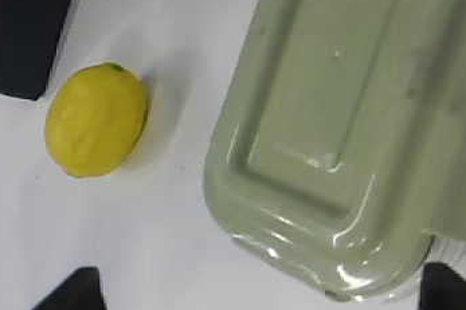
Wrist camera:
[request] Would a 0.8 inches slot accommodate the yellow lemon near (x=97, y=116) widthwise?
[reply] No.
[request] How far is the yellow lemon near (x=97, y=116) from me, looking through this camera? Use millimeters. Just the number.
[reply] 359
